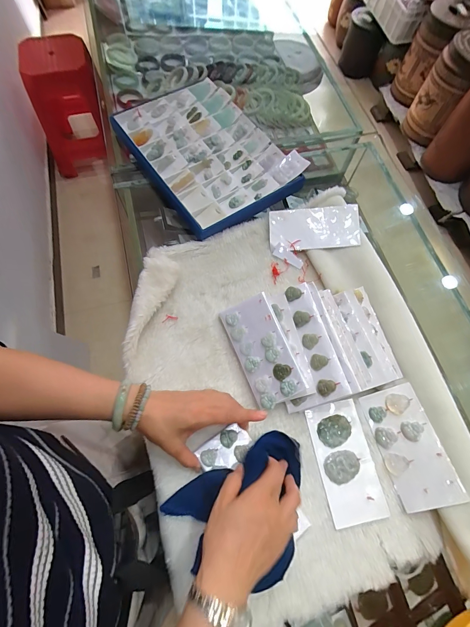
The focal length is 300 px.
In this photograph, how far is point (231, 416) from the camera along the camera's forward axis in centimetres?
37.9

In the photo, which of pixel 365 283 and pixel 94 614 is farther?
pixel 365 283

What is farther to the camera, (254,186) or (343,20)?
(343,20)

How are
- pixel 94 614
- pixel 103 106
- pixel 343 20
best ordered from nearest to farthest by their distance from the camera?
pixel 94 614 < pixel 103 106 < pixel 343 20

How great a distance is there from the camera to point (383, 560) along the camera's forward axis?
0.382 metres

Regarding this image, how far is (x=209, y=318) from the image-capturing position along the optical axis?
19.34 inches

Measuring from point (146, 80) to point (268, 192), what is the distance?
484 mm

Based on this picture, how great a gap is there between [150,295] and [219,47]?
80.8 cm

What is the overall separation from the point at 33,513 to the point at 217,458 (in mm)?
238

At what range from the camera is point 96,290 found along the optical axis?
1.379 metres

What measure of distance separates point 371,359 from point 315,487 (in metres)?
0.196

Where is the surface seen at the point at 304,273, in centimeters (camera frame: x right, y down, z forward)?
(12.1, -7.0, 52.6)

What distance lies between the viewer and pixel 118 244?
58.11 inches

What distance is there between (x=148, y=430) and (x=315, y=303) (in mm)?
295

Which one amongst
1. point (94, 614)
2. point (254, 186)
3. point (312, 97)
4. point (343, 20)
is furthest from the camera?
point (343, 20)

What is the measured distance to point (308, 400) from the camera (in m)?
0.433

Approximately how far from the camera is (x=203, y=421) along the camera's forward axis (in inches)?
14.94

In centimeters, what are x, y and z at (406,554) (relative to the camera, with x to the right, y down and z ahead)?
(21.8, 30.6, 38.6)

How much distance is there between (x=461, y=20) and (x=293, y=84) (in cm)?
145.1

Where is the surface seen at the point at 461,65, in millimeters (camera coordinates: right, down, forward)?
(1065, -1169, 1429)

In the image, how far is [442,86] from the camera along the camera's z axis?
145.2cm

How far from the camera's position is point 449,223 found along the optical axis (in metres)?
1.560

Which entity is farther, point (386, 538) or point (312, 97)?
point (312, 97)
